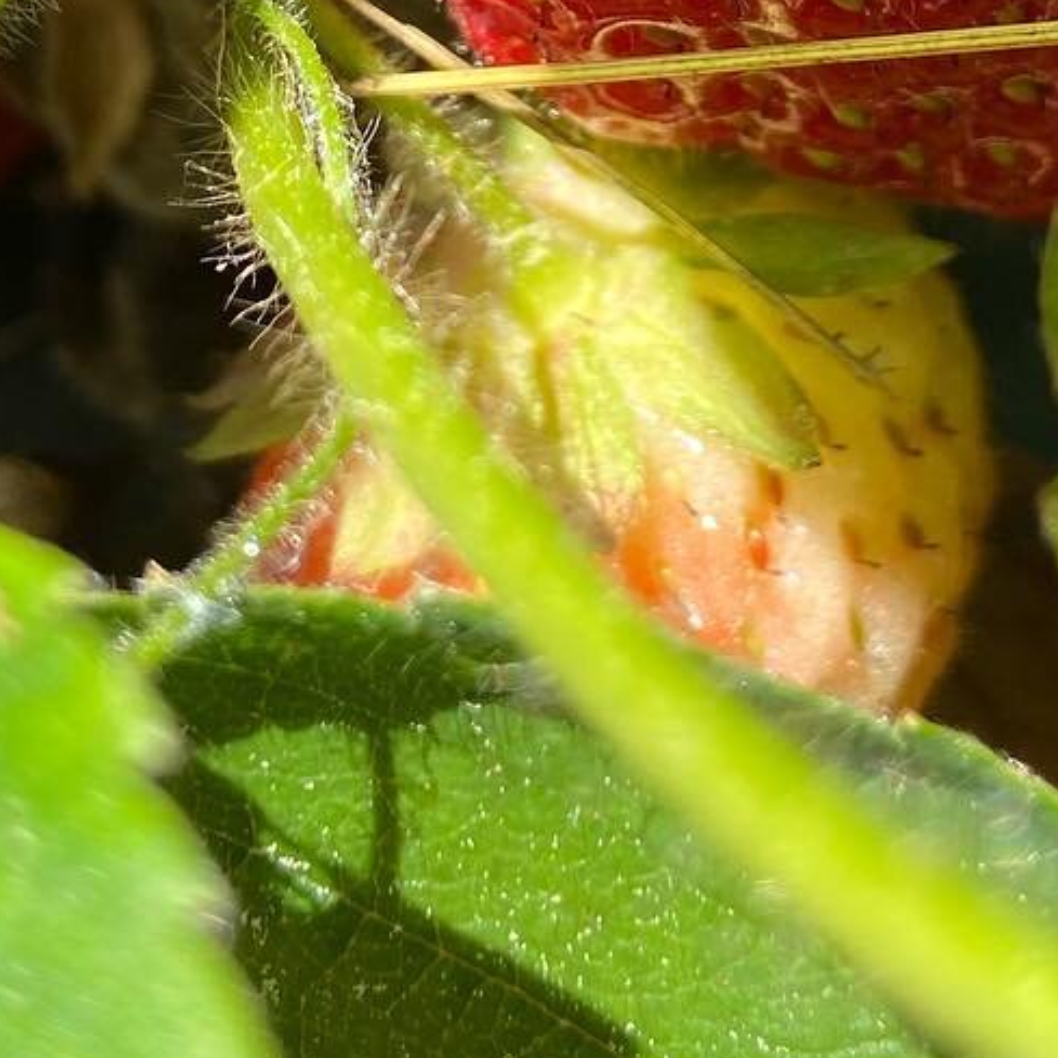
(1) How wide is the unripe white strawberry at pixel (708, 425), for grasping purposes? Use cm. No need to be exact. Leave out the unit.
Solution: 2
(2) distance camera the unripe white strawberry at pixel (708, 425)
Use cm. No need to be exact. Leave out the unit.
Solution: 15
